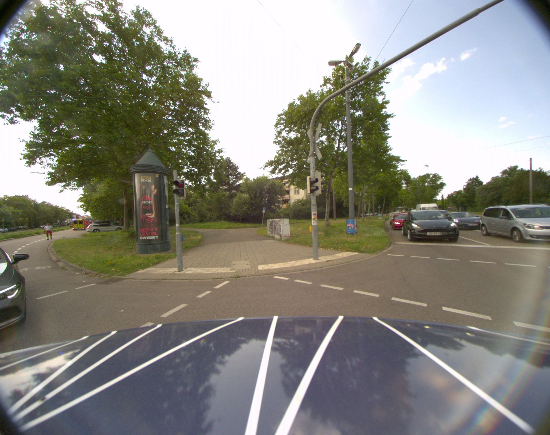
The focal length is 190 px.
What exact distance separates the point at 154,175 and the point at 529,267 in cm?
1410

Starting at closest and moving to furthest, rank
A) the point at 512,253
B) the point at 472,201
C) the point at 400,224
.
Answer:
the point at 512,253 < the point at 400,224 < the point at 472,201

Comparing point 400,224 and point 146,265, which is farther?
point 400,224

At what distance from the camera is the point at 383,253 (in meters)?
8.03

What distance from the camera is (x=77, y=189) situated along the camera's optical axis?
18.1 metres

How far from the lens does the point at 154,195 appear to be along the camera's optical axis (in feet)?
31.4

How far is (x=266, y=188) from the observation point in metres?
34.9

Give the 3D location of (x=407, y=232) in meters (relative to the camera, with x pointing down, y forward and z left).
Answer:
(0.68, 9.99, -6.82)

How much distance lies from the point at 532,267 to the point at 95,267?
1381 centimetres

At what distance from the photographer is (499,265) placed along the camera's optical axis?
18.5ft

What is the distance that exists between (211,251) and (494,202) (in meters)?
71.1

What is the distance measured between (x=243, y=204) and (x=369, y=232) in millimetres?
23018

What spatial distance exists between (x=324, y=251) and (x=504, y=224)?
8.45 metres

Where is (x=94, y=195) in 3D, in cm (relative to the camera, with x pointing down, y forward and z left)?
(-395, 3122, 2936)

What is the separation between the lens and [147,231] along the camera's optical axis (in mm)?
9399

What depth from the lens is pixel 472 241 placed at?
9.88m

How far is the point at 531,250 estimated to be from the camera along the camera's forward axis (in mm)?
7336

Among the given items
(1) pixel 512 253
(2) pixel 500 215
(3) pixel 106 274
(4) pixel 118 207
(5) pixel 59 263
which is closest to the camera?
(3) pixel 106 274

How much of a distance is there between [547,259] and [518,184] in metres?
58.0

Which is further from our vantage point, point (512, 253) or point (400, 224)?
point (400, 224)

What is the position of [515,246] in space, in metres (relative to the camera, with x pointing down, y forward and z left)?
(1.13, 8.13, -10.09)

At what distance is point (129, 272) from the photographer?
658 centimetres

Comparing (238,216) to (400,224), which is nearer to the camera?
(400,224)
